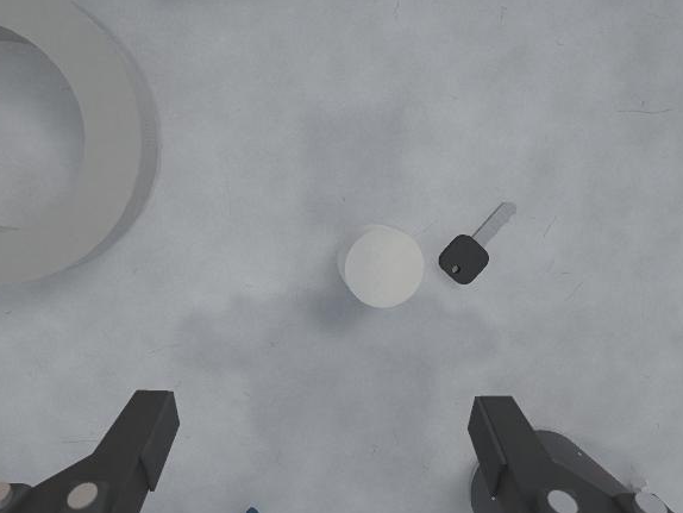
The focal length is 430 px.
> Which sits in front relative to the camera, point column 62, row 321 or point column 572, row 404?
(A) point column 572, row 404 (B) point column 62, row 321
B
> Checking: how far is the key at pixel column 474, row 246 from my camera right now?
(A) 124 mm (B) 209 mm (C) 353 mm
B
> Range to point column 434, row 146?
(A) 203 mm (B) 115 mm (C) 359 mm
A
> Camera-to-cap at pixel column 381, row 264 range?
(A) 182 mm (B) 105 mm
A
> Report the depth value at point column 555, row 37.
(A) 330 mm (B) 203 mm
B
